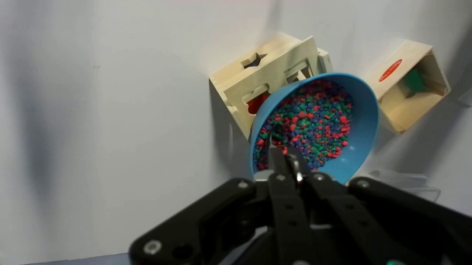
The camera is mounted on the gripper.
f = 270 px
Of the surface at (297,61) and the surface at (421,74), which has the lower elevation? surface at (421,74)
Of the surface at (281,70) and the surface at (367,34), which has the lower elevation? surface at (367,34)
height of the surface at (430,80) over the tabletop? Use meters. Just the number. 0.032
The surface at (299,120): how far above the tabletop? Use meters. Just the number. 0.175
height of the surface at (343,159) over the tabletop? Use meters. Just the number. 0.177
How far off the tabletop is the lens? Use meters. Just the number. 0.426
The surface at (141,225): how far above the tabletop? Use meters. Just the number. 0.000
